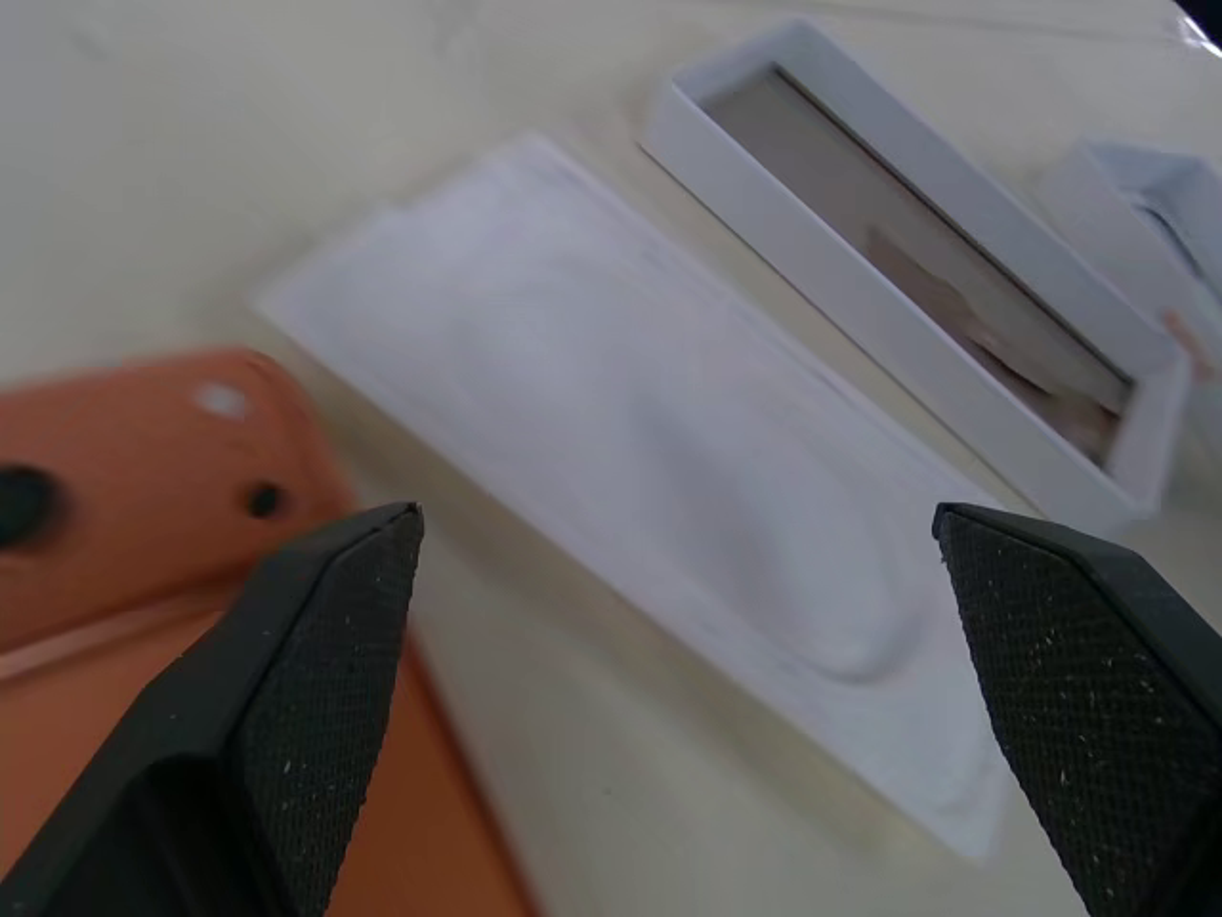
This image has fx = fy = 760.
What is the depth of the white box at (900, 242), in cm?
25.1
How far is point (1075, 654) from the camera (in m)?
0.072
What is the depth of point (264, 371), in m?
0.136
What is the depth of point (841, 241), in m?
0.226
